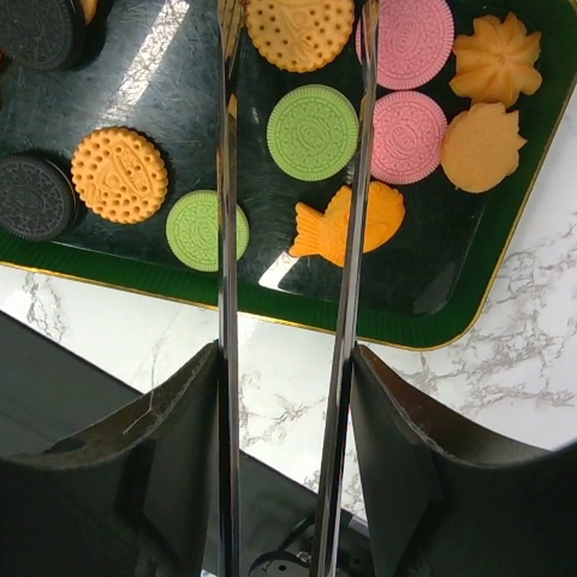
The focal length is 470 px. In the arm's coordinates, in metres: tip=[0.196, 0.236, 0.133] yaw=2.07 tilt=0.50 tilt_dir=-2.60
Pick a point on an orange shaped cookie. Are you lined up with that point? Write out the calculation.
Orange shaped cookie: pixel (498, 57)
Where the gripper would land: (291, 254)
Offset right in the picture ~ 0.095 m
Offset up in the picture ~ 0.095 m
Picture right, in the arm's axes = (cos(yaw), sin(yaw)) = (cos(2.07), sin(2.07)) = (-0.479, 0.878)
Picture up, in the arm's axes = (-sin(yaw), cos(yaw)) = (-0.878, -0.479)
Move = offset right * picture right + offset up * picture up = 0.095 * (-0.479, 0.878) + 0.095 * (-0.878, -0.479) = (-0.129, 0.038) m
Target = tip + move = (0.196, 0.236) + (-0.129, 0.038) = (0.067, 0.274) m
Distance to move = sqrt((-0.129)**2 + 0.038**2) = 0.134 m
Lined up (within 0.02 m)? 0.134 >= 0.02, so no
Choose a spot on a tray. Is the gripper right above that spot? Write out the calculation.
Tray: pixel (144, 77)
Where the gripper would land: (291, 254)
Offset right in the picture ~ -0.072 m
Offset up in the picture ~ 0.088 m
Picture right, in the arm's axes = (cos(yaw), sin(yaw)) = (cos(2.07), sin(2.07)) = (-0.479, 0.878)
Picture up, in the arm's axes = (-sin(yaw), cos(yaw)) = (-0.878, -0.479)
Move = offset right * picture right + offset up * picture up = -0.072 * (-0.479, 0.878) + 0.088 * (-0.878, -0.479) = (-0.043, -0.105) m
Target = tip + move = (0.196, 0.236) + (-0.043, -0.105) = (0.153, 0.131) m
Distance to move = sqrt((-0.043)**2 + (-0.105)**2) = 0.113 m
Lined up (within 0.02 m)? 0.113 >= 0.02, so no
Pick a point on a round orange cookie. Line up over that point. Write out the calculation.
Round orange cookie: pixel (118, 167)
Where the gripper would land: (291, 254)
Offset right in the picture ~ -0.087 m
Offset up in the picture ~ 0.046 m
Picture right, in the arm's axes = (cos(yaw), sin(yaw)) = (cos(2.07), sin(2.07)) = (-0.479, 0.878)
Picture up, in the arm's axes = (-sin(yaw), cos(yaw)) = (-0.878, -0.479)
Move = offset right * picture right + offset up * picture up = -0.087 * (-0.479, 0.878) + 0.046 * (-0.878, -0.479) = (0.001, -0.098) m
Target = tip + move = (0.196, 0.236) + (0.001, -0.098) = (0.197, 0.138) m
Distance to move = sqrt(0.001**2 + (-0.098)**2) = 0.098 m
Lined up before the move (within 0.02 m)? 0.098 >= 0.02, so no
